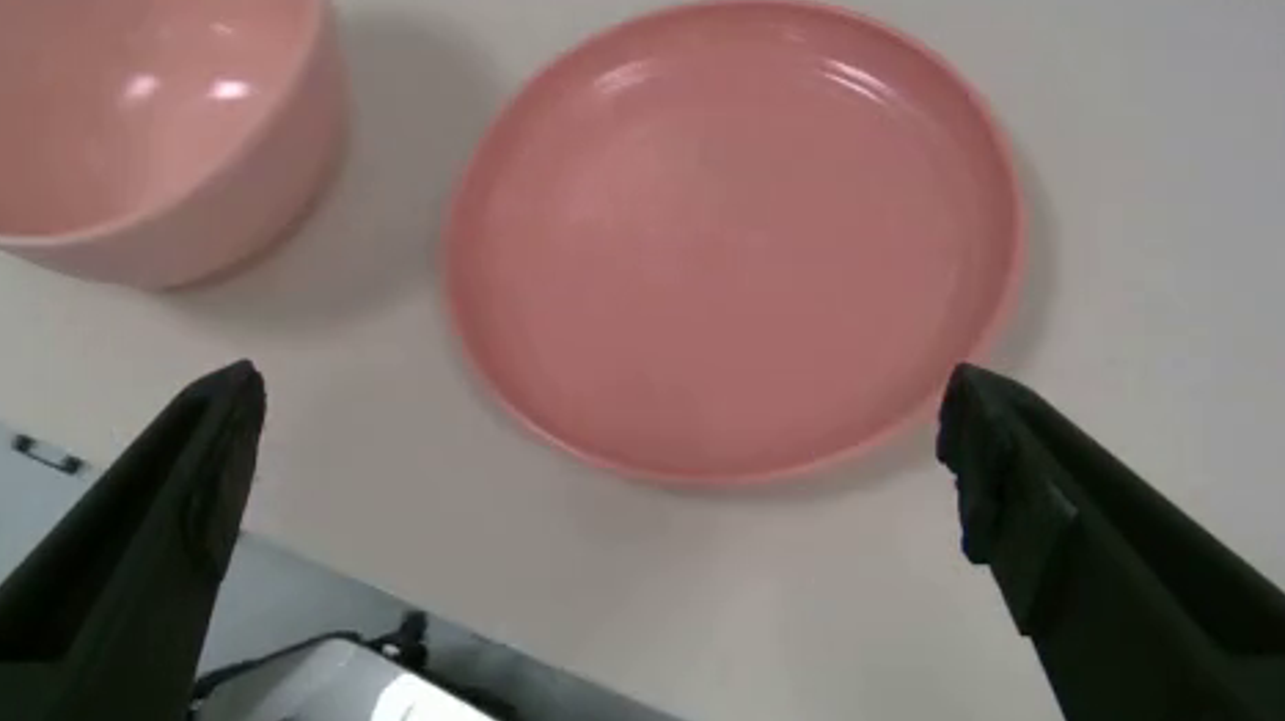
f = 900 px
(1) Is the pink bowl at 130,122 nearer to the camera than the pink plate, or the other way round?
Solution: the pink plate
(2) Would a 10 centimetres slot accommodate the pink plate widthwise? Reply YES or NO.
Solution: NO
